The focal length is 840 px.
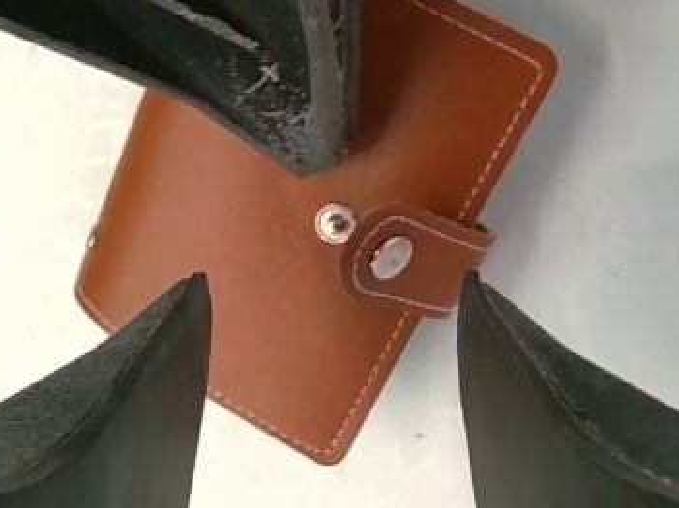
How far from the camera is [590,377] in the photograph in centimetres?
9.9

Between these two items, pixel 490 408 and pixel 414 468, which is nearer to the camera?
pixel 490 408

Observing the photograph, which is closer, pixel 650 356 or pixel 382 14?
pixel 382 14

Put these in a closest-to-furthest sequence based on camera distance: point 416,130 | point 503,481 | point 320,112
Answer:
point 503,481 → point 320,112 → point 416,130

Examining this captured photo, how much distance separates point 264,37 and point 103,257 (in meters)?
0.084

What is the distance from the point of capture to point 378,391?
0.609 ft

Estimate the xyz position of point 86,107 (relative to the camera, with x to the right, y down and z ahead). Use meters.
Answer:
(-0.063, -0.037, 0.206)

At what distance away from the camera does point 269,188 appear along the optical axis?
0.176 m

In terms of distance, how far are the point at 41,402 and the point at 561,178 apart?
0.130 m

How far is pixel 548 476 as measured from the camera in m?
0.087

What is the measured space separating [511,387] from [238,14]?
70mm

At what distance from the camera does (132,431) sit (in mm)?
93

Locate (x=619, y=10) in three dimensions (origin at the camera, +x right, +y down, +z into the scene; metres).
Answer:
(0.059, -0.051, 0.172)

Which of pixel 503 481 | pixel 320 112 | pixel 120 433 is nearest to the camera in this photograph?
pixel 120 433

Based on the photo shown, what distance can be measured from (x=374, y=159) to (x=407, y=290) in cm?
2.8

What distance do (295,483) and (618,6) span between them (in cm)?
14.6

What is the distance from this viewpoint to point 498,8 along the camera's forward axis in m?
0.177

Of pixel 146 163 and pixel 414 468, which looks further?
pixel 414 468

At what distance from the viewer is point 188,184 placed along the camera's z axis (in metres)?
0.181

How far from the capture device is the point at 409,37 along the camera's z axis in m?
0.160

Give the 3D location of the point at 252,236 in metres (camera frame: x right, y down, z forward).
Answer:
(-0.019, -0.004, 0.180)

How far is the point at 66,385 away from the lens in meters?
0.096

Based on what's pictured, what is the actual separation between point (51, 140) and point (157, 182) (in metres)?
0.045
